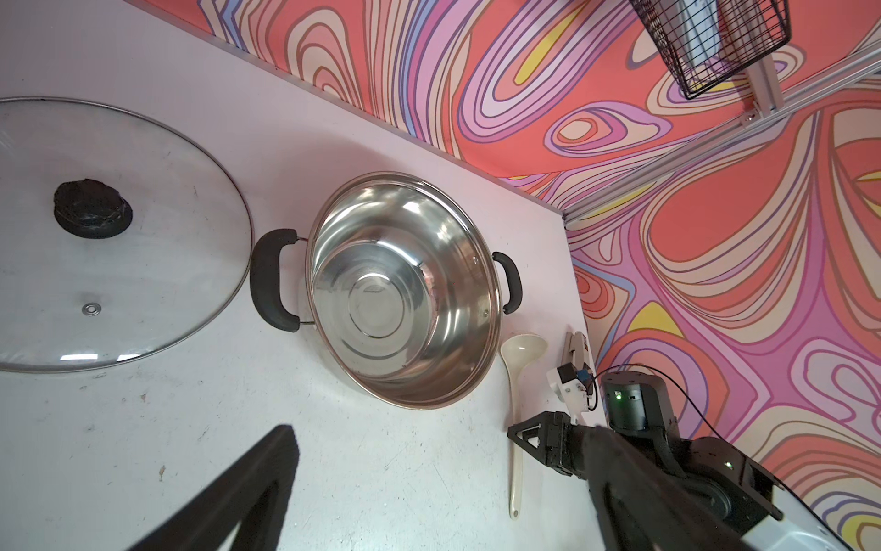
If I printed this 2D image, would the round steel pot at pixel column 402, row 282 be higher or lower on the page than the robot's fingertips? The round steel pot at pixel column 402, row 282 is higher in the 2D image.
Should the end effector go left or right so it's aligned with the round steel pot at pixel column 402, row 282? Confirmed: left.
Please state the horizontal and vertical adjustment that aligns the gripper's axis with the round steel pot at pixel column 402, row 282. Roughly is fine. The gripper should go 6 cm left and 14 cm down.
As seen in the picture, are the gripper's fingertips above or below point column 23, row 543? In the picture, the gripper's fingertips are above point column 23, row 543.
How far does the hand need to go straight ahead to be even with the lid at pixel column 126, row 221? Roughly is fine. I'd say 21 cm.
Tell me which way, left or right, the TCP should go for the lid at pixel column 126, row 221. That's left.
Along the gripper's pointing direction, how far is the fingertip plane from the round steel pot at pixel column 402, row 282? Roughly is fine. Still 36 cm.
